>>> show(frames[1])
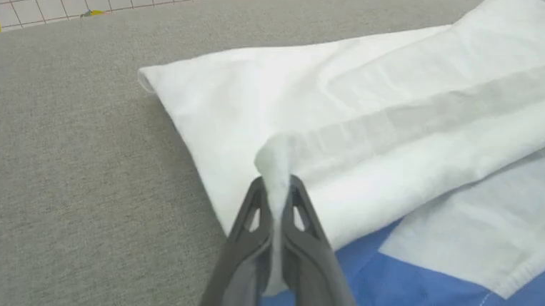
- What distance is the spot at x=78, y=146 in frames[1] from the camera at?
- 21 cm
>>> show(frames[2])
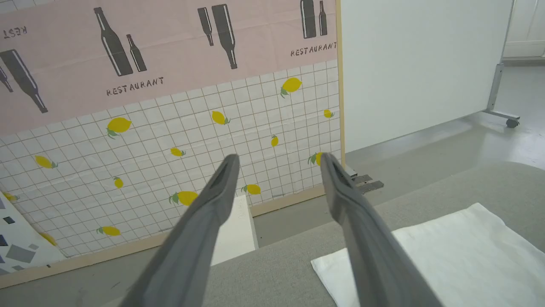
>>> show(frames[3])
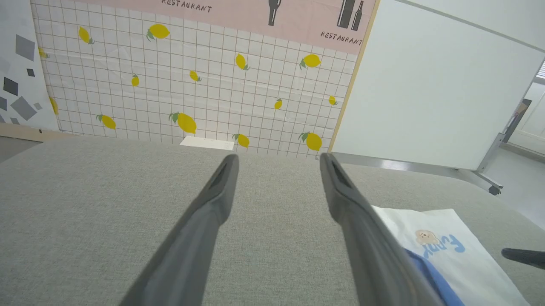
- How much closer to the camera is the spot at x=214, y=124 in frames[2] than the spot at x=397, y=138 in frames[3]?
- 49 cm
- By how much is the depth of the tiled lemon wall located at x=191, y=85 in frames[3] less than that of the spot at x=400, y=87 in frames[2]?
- 20 cm
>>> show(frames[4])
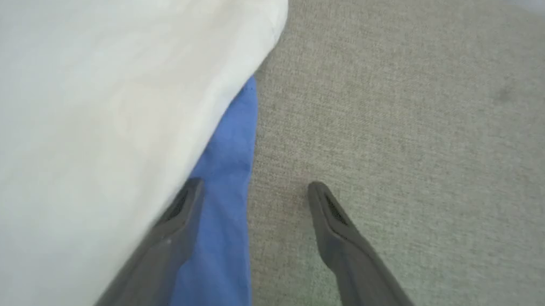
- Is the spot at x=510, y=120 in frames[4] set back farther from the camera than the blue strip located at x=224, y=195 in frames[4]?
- yes
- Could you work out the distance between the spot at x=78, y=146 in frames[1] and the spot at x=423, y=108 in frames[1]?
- 21 cm
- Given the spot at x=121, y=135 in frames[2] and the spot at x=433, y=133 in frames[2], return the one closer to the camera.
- the spot at x=121, y=135 in frames[2]
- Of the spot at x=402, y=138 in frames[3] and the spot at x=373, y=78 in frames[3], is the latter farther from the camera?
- no
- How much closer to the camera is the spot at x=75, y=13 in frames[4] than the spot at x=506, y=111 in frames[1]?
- 12 cm
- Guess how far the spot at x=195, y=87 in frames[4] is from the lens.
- 10 cm
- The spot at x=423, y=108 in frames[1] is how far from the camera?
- 21 cm
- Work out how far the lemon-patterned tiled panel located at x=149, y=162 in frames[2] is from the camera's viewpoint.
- 77 cm
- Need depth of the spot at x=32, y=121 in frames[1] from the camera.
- 23 cm
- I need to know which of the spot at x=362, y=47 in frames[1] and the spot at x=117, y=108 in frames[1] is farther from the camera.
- the spot at x=362, y=47 in frames[1]
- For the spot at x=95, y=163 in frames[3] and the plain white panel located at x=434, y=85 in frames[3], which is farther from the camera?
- the plain white panel located at x=434, y=85 in frames[3]
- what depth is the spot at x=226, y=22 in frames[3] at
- 79 cm
